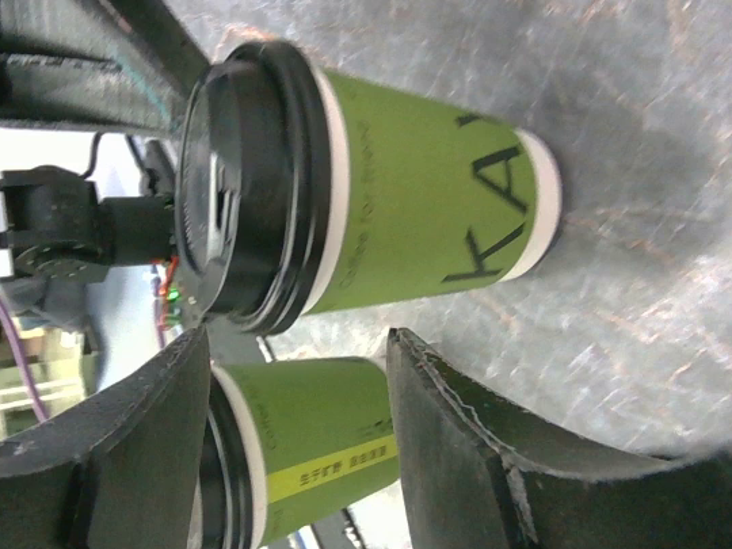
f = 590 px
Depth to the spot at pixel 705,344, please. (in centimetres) ~18.6 cm.
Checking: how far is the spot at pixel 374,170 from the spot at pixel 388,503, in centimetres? ~22.4 cm.
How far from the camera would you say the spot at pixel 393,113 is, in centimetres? ~16.4 cm.
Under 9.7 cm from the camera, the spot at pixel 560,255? No.
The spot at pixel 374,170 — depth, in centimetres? ~15.0 cm.
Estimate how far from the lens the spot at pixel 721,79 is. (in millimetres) ~177 mm.
